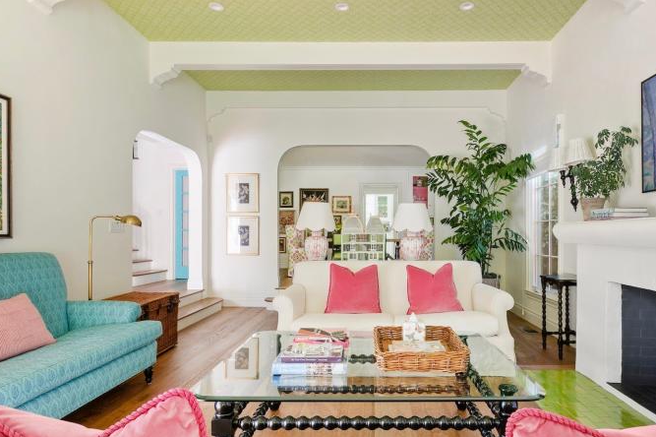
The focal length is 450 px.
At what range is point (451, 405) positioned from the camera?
8.73 ft

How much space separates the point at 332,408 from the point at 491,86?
16.2 feet

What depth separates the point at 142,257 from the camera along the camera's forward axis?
8.36 meters

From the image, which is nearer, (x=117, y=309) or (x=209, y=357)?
(x=117, y=309)

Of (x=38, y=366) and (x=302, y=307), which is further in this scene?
(x=302, y=307)

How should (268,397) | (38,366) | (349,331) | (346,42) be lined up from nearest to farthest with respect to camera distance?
(268,397) < (38,366) < (349,331) < (346,42)

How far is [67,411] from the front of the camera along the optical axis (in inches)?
91.4

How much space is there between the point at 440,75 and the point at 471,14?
1.48m

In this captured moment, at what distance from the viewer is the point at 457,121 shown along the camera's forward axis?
627 cm

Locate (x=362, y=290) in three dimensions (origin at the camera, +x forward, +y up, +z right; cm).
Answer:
(354, -58, 28)

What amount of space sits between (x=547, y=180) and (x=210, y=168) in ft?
14.9

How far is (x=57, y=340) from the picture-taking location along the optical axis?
285 centimetres

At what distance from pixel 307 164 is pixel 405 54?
18.8ft

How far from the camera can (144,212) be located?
340 inches

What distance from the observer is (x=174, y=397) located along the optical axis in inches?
25.8

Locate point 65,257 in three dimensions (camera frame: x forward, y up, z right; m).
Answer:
(3.67, -0.31, -2.00)

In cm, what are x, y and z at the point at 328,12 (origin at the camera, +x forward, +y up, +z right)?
(414, 185, 2)

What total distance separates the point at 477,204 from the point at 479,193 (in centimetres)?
17

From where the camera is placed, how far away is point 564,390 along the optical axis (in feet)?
9.25

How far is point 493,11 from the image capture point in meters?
3.99

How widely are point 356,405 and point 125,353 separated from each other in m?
1.46

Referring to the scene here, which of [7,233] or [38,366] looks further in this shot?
[7,233]

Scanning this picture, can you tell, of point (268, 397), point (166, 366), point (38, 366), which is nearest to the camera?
point (268, 397)
